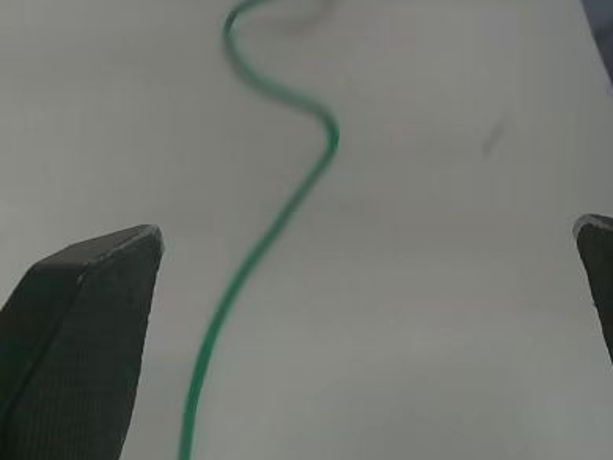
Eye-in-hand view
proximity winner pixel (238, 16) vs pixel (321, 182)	pixel (321, 182)
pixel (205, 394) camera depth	159 mm
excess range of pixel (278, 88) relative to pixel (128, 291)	114 mm
